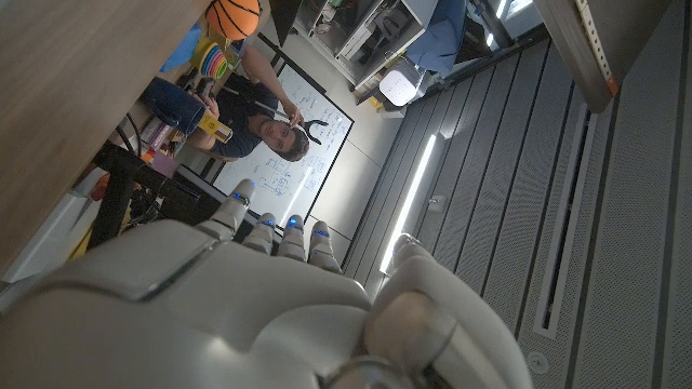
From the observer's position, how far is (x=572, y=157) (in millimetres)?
1289

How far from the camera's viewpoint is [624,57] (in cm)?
129.2

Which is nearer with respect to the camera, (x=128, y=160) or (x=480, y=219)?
(x=128, y=160)

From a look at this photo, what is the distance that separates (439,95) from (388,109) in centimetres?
55.5

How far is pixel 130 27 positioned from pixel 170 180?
25.3 cm

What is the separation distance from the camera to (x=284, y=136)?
1.32 meters

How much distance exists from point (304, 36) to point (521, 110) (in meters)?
1.88

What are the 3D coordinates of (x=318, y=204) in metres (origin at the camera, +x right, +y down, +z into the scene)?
(-0.232, 0.041, 2.424)

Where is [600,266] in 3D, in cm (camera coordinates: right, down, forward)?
(109.7, 25.8, 101.4)

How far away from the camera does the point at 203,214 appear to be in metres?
0.67

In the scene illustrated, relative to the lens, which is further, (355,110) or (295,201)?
(355,110)

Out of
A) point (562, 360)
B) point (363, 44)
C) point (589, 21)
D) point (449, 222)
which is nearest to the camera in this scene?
point (562, 360)

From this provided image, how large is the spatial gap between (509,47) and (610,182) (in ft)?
5.03

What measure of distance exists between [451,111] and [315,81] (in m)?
1.32

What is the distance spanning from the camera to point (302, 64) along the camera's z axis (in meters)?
2.25

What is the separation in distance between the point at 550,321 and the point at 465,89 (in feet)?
6.46

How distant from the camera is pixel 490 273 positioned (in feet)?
4.50

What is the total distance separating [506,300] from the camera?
1.25 meters

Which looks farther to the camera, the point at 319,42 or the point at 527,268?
the point at 319,42

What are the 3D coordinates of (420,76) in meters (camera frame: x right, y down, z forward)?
(0.680, -0.991, 2.067)

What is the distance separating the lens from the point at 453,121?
2225 millimetres

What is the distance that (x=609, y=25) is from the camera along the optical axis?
1208 millimetres

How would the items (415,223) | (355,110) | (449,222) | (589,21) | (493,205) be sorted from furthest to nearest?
(355,110)
(415,223)
(449,222)
(493,205)
(589,21)
